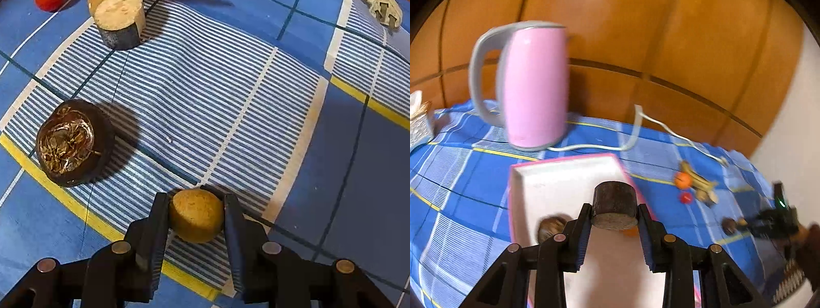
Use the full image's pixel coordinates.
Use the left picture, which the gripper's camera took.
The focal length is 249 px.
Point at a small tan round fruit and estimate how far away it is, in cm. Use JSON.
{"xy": [197, 215], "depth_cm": 10.7}
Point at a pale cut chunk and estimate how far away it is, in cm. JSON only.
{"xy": [119, 20], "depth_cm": 13.8}
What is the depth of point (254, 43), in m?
0.16
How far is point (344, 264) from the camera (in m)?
0.07
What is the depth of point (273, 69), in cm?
15.4
